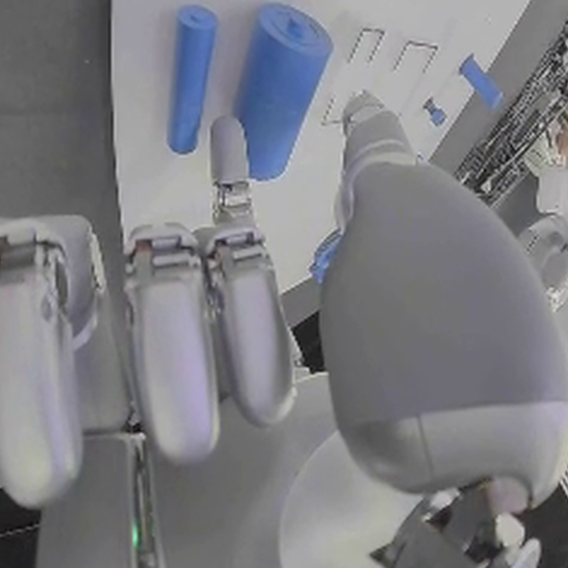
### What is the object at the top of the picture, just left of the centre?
It is a thick blue cylinder.

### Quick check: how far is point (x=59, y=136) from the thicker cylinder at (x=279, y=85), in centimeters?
Straight line: 9.5cm.

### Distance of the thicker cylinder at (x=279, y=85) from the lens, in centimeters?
That's 11.7cm.

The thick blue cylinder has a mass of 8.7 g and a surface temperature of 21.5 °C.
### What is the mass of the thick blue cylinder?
The thick blue cylinder has a mass of 8.7 g.

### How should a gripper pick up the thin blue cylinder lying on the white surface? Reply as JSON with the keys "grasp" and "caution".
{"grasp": "close the fingers across its narrow width, near the middle of its length", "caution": "keep clear of the thicker cylinder beside it and stop it from rolling"}

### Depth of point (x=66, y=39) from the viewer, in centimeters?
Roughly 8.7cm from the viewpoint.

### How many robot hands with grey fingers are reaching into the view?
There is one robot hand in view.

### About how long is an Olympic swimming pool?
50 metres

